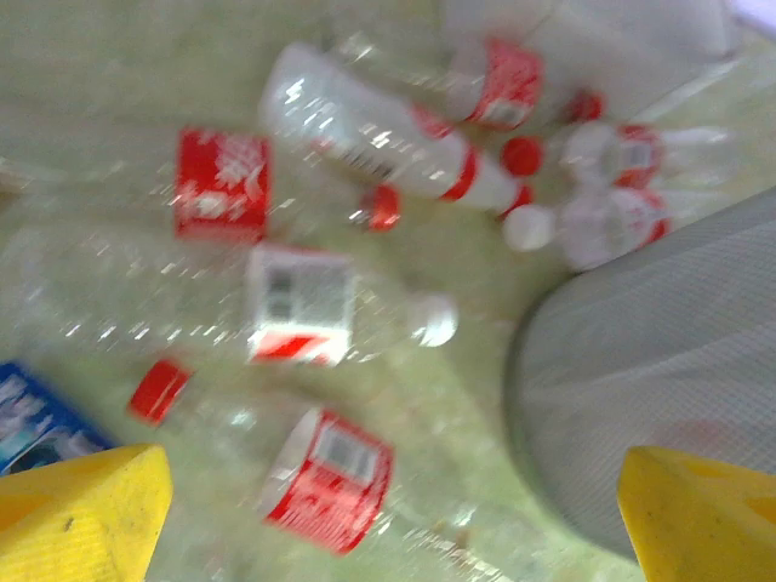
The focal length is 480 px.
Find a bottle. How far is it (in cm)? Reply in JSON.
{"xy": [381, 138], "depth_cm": 29.9}
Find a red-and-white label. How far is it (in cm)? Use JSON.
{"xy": [222, 188], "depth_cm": 24.2}
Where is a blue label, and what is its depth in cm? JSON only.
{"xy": [41, 431], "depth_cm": 20.0}
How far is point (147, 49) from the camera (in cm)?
30.4
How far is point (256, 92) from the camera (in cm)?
32.6
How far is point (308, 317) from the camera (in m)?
0.243
